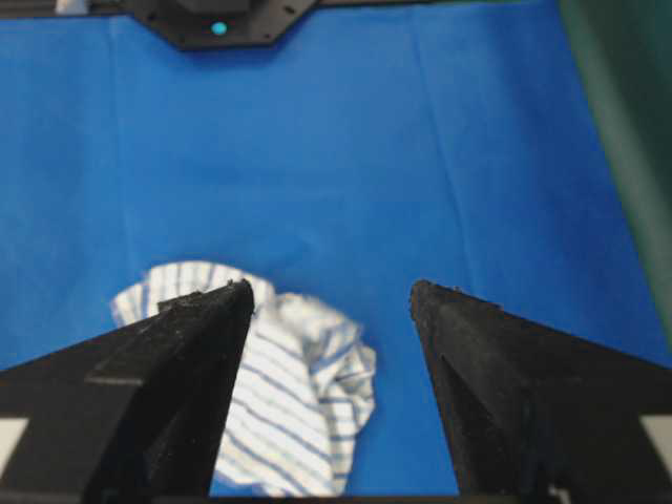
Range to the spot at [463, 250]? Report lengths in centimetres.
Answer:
Approx. 57 centimetres.
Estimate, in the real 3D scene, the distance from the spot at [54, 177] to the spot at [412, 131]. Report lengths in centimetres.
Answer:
Approx. 30 centimetres.
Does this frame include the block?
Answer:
No.
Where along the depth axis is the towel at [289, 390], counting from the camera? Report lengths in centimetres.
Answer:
Approx. 49 centimetres.
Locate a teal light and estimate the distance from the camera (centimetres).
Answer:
[215, 25], 61 centimetres
